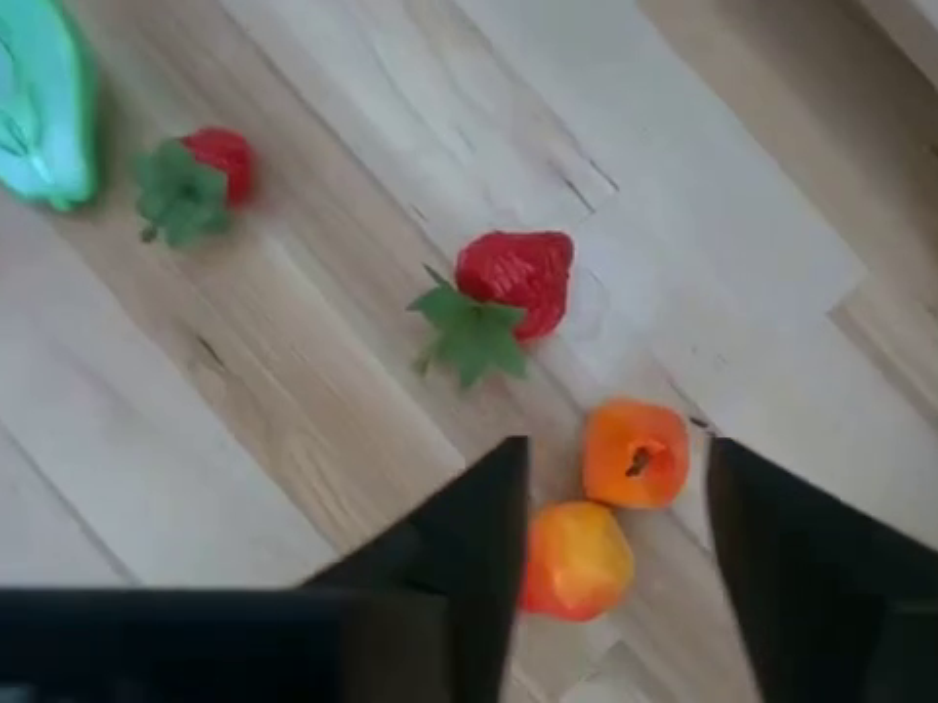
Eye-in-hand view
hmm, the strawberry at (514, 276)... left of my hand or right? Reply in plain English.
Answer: Relative to my fingers, the strawberry at (514, 276) is on my left.
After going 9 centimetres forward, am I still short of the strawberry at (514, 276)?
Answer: Nope
